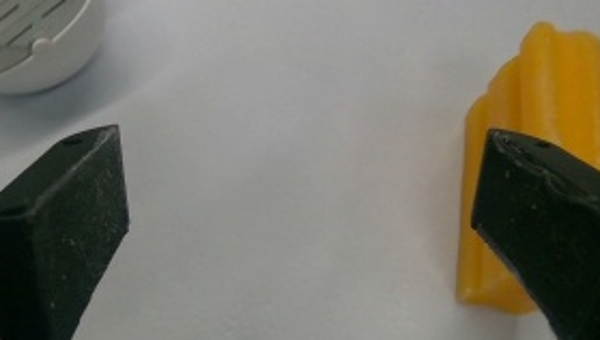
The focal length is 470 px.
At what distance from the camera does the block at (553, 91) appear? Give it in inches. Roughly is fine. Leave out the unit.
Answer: 7
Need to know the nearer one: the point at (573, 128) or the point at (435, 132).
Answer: point at (573, 128)
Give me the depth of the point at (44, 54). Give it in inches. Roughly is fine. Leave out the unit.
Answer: 8
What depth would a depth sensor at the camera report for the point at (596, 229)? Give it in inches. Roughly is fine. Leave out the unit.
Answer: 3
